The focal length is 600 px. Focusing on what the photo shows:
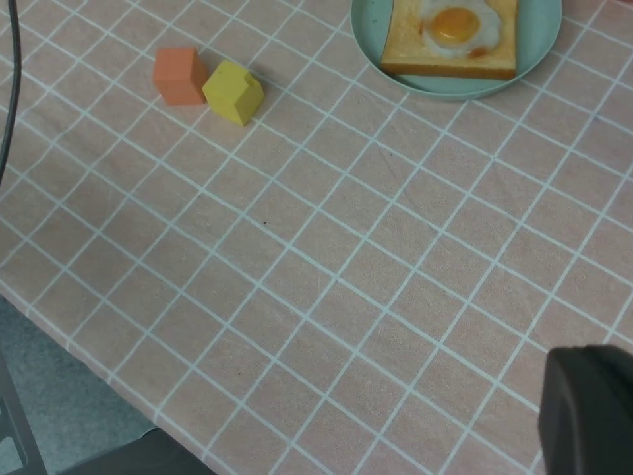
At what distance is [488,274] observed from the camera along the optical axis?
0.46 metres

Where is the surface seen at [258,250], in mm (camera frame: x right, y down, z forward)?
(-48, 11, 494)

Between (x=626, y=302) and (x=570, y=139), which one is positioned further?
(x=570, y=139)

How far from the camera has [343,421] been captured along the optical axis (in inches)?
17.03

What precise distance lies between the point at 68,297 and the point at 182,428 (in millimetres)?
149

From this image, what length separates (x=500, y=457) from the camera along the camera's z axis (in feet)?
1.34

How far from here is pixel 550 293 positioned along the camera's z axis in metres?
0.45

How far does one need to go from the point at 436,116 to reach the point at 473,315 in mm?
180

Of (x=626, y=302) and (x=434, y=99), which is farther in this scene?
(x=434, y=99)

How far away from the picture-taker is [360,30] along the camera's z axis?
0.56m

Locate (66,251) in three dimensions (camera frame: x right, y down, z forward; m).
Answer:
(-0.210, 0.012, 0.519)

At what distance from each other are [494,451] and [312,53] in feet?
1.24

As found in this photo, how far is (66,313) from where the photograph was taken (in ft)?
1.63

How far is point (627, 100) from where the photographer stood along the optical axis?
1.633ft

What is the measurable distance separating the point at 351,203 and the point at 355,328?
0.11 m

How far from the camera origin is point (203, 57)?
0.58 meters

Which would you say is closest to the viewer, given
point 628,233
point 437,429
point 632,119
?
point 437,429

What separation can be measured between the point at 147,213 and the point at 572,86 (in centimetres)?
38.1

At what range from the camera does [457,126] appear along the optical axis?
0.51m

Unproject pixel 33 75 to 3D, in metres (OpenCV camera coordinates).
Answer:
(-0.273, -0.157, 0.600)

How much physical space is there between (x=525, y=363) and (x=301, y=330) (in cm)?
16.9

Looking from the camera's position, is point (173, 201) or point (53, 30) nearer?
point (173, 201)

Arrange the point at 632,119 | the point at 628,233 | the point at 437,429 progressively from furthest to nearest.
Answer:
1. the point at 632,119
2. the point at 628,233
3. the point at 437,429
